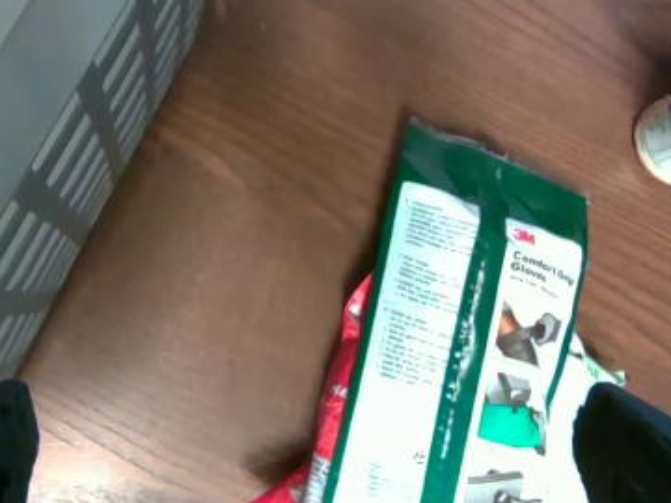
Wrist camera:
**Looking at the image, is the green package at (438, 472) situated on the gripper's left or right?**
right

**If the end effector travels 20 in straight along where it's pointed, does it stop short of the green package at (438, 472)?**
no

